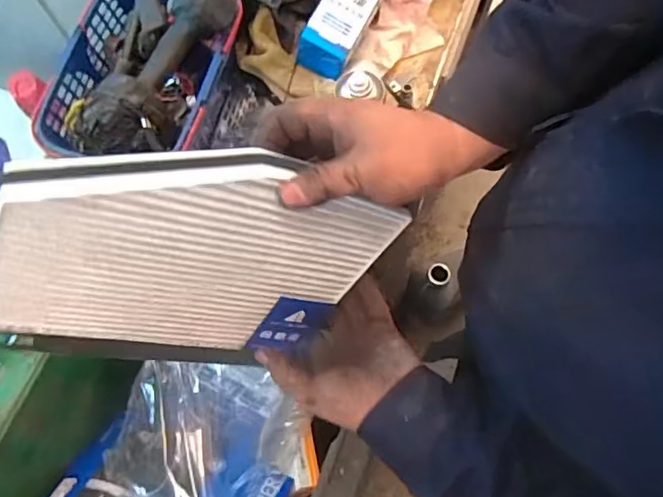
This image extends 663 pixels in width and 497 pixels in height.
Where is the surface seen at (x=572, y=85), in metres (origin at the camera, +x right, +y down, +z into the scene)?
(0.153, -0.104, 0.359)

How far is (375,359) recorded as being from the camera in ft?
1.49

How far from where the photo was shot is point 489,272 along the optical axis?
0.42 m

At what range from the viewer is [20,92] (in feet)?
3.13

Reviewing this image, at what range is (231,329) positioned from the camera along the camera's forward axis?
498mm

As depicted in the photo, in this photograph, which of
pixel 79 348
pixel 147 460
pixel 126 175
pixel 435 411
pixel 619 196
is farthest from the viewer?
pixel 147 460

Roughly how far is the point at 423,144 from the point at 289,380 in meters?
0.21

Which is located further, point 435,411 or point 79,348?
point 79,348

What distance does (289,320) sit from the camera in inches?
19.85

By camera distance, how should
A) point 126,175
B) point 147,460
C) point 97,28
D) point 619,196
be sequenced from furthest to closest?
1. point 147,460
2. point 97,28
3. point 126,175
4. point 619,196

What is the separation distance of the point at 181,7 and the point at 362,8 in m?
0.24

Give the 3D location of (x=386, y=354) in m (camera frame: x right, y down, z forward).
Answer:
(0.044, 0.084, 0.457)

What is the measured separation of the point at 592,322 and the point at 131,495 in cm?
78.4

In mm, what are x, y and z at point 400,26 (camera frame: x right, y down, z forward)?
(102, -331, 843)

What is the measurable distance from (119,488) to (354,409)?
23.27 inches

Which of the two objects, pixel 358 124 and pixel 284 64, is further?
pixel 284 64

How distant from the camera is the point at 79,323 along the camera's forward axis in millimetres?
448

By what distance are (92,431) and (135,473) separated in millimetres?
106

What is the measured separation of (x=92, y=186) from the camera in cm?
34.7

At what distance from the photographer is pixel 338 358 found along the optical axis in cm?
49.4

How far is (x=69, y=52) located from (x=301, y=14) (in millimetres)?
321

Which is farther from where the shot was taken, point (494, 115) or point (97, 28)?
point (97, 28)

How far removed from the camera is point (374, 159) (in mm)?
362
